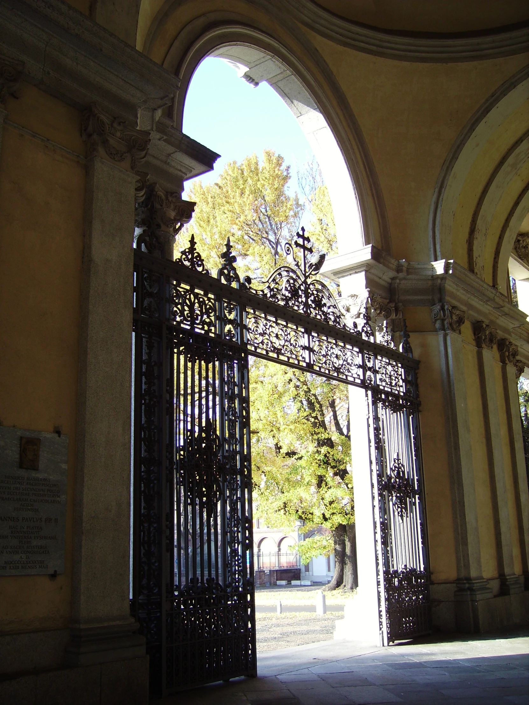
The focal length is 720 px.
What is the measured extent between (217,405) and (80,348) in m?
1.95

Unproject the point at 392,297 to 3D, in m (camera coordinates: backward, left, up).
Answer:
(-10.42, -1.86, 0.79)

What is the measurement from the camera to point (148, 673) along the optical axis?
16.7 ft

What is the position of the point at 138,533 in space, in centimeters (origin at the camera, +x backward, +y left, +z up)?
(-577, 101, -146)

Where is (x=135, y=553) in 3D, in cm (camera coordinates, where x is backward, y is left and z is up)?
(-572, 103, -160)

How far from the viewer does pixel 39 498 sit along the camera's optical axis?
4785 mm

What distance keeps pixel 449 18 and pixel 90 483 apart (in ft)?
30.3

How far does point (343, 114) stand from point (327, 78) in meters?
0.55

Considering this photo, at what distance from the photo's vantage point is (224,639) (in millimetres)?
6277

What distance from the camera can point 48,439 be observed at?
16.3 feet

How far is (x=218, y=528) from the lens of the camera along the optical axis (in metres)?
6.65

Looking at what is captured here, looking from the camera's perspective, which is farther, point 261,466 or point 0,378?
point 261,466

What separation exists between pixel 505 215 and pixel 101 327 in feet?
30.5

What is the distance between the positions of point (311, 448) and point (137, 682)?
373 inches

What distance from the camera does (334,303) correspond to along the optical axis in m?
9.12

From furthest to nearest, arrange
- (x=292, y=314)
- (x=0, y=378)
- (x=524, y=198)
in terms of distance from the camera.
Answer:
(x=524, y=198) → (x=292, y=314) → (x=0, y=378)

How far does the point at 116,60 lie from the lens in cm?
567

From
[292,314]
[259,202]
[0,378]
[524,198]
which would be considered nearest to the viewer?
[0,378]

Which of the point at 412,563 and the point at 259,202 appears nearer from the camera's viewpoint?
the point at 412,563

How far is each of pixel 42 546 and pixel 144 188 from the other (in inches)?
126

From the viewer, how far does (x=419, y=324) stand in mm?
10477

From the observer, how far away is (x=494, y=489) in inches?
422

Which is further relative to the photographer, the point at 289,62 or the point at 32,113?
the point at 289,62
